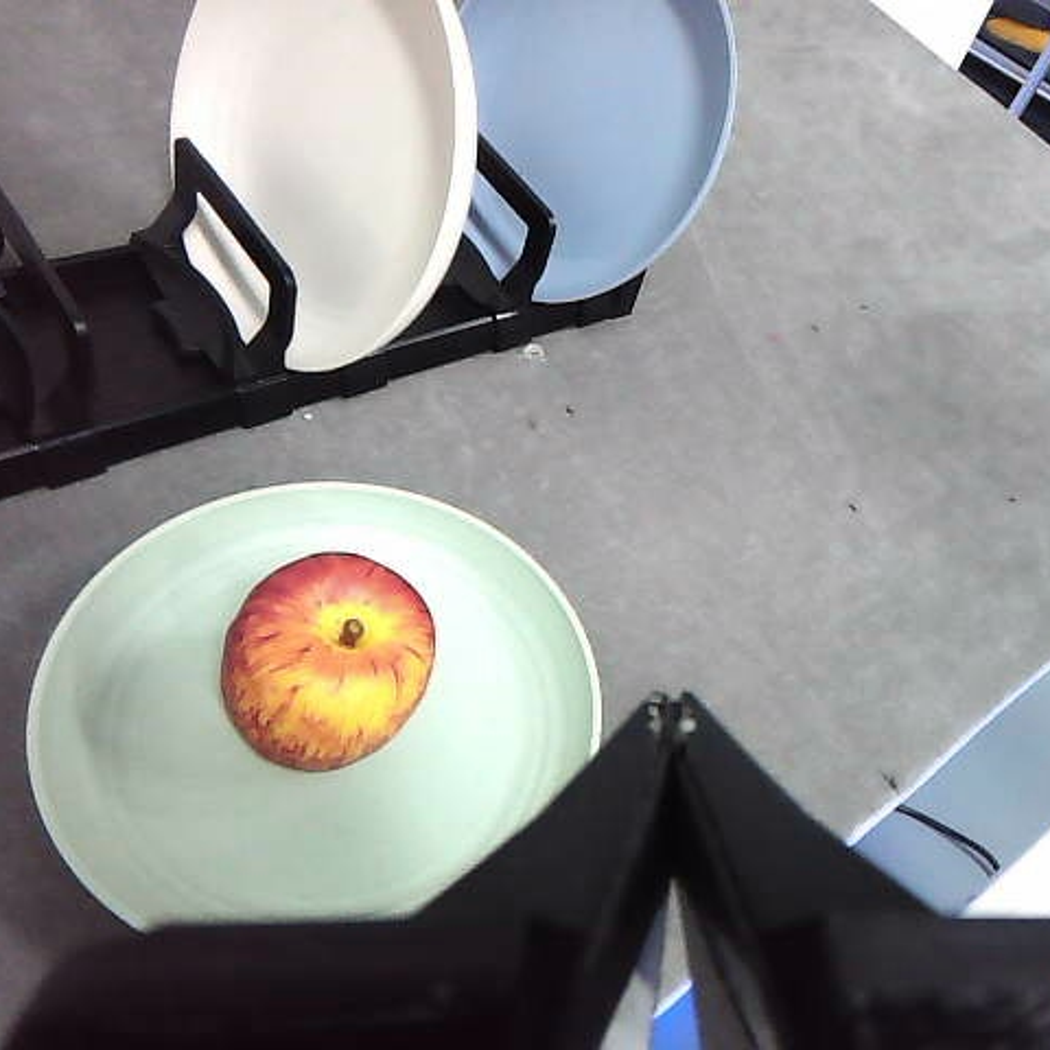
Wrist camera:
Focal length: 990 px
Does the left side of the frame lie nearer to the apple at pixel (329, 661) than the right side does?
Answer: yes
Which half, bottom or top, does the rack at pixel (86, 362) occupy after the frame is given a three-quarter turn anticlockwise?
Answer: top
